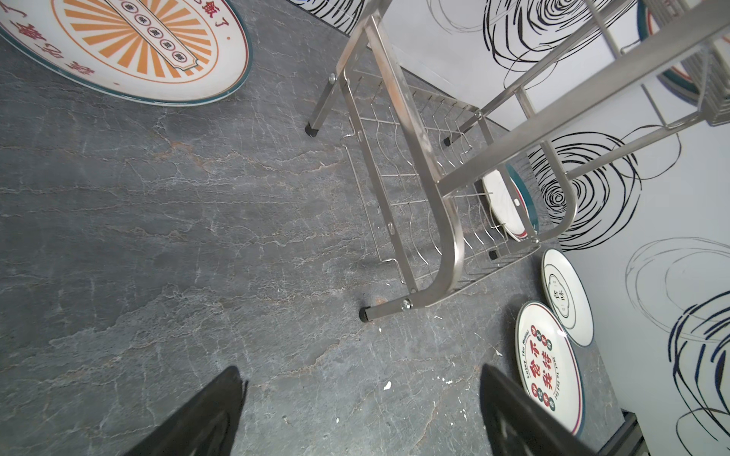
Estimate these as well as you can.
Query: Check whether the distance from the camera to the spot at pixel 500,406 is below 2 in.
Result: No.
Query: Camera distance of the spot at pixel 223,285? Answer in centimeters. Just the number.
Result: 22.4
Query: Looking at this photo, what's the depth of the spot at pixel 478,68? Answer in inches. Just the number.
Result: 23.4
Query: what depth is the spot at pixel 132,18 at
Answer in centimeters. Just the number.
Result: 25.4
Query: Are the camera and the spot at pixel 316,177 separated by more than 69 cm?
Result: No.
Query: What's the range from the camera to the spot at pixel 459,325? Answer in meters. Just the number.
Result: 0.372
